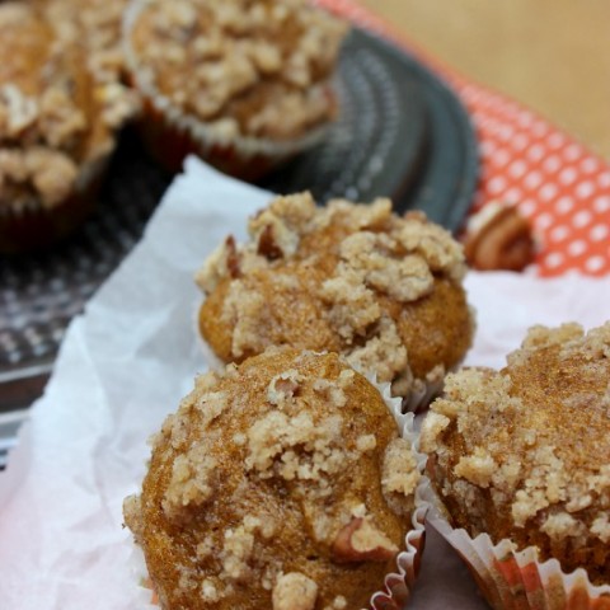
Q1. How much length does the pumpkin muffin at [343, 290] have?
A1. Probably 68 millimeters.

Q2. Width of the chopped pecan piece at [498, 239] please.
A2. Roughly 21 millimeters.

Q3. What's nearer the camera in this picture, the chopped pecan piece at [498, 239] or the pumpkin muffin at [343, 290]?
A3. The pumpkin muffin sits closer.

